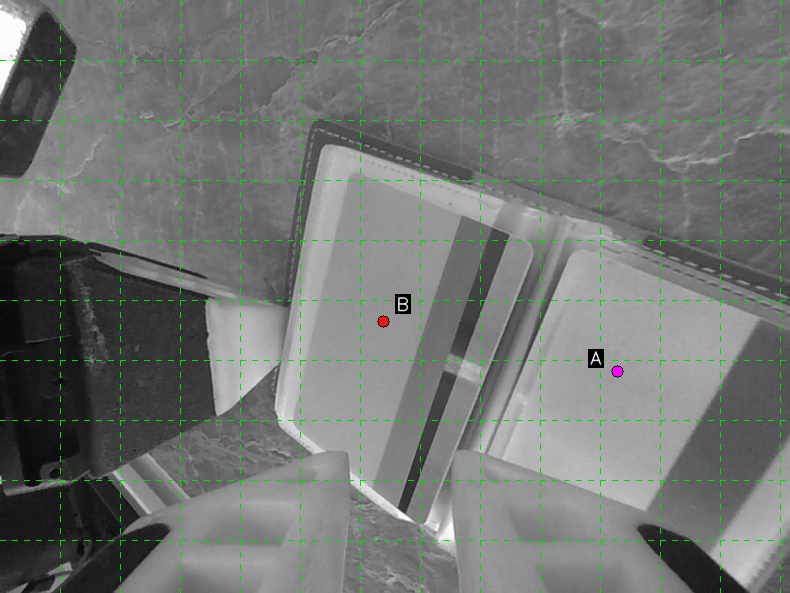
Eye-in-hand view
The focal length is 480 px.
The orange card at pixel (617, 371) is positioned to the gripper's right.
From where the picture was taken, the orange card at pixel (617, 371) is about 9.9 centimeters away.
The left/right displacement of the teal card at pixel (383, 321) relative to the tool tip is 0.5 centimeters to the left.
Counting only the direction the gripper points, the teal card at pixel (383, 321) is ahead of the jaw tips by 4.5 centimeters.
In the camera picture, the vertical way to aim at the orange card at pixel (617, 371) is up.
